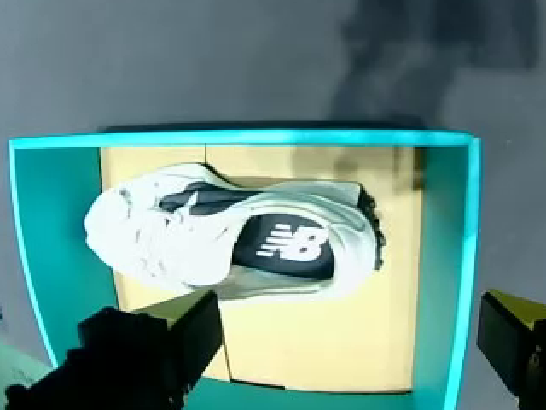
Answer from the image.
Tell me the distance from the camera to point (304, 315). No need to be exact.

roughly 37 centimetres

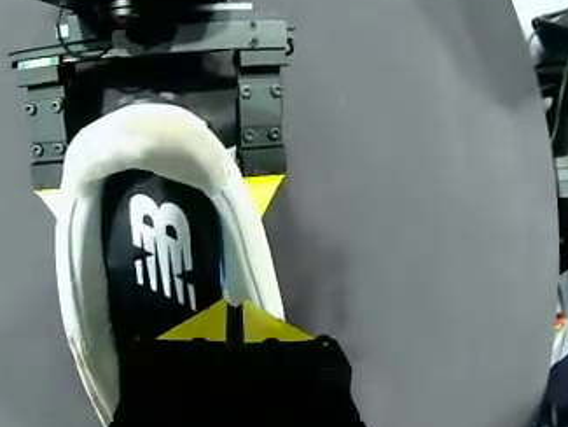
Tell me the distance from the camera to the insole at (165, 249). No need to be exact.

roughly 17 centimetres

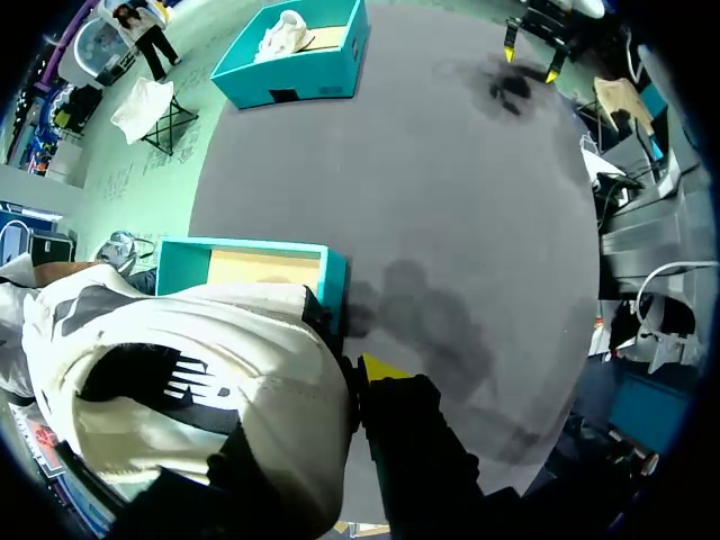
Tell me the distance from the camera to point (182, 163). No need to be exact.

roughly 139 centimetres

